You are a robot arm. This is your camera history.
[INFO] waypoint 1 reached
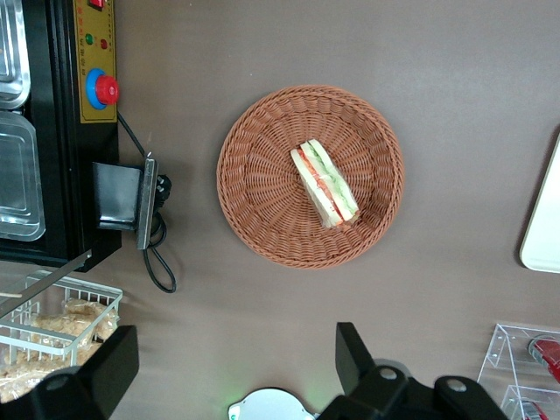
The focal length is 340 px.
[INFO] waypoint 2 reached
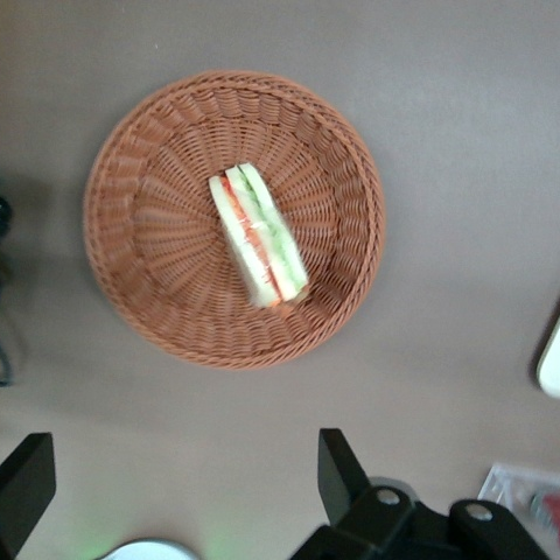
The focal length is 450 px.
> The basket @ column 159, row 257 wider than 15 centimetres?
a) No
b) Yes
b
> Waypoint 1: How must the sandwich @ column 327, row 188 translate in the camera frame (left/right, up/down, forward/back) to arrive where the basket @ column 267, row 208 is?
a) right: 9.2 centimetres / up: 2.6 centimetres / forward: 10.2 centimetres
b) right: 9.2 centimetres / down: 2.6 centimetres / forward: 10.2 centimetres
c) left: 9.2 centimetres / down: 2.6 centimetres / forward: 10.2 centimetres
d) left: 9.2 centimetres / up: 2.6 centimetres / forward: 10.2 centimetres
c
